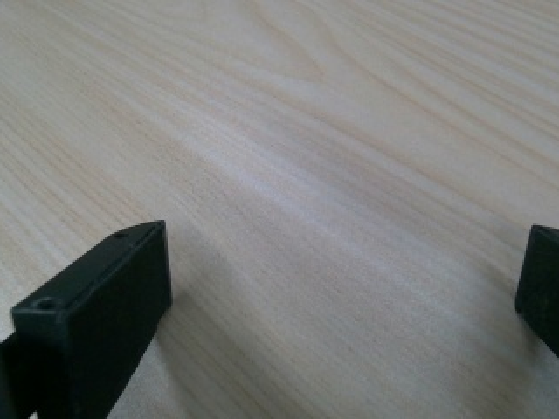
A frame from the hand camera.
<question>What's the camera's distance to the spot at pixel column 327, row 372?</question>
<answer>0.088m</answer>
<question>What's the range from the camera to the spot at pixel column 488, row 121?</question>
<answer>0.119m</answer>
<question>What is the depth value of the spot at pixel column 512, row 252?</question>
<answer>0.098m</answer>
<question>What's the range from the camera to the spot at pixel column 39, row 229?</question>
<answer>0.113m</answer>
